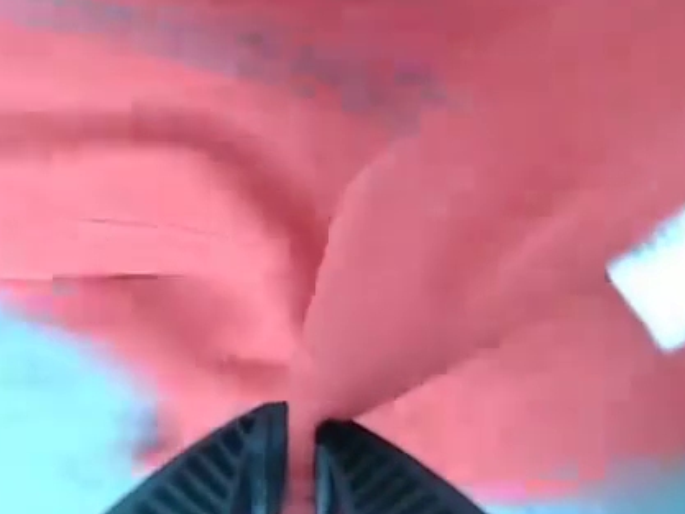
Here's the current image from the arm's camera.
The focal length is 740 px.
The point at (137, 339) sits 22.7 cm from the camera.
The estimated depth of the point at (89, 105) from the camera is 20.5 cm.
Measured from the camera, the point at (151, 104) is 19.8 cm away.
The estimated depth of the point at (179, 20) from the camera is 20.2 cm.
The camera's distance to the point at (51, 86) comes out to 20.8 cm.
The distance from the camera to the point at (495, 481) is 21.7 cm.
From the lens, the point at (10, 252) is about 22.2 cm away.
